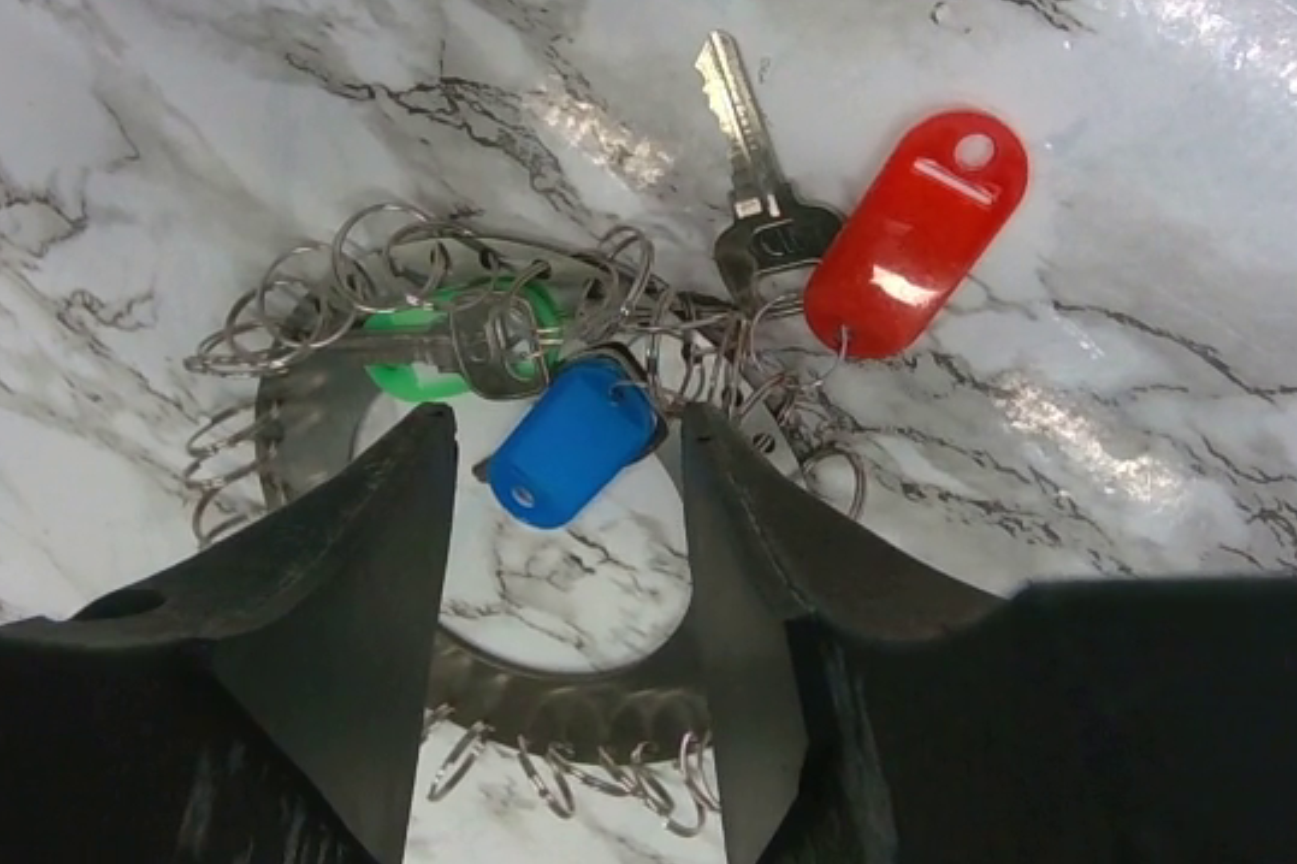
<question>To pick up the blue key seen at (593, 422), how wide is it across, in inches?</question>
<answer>0.9</answer>
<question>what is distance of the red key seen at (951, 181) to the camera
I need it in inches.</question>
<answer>6.1</answer>
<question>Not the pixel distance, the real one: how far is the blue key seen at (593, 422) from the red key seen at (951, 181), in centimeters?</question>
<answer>8.2</answer>
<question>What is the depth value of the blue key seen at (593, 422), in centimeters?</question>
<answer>19.0</answer>
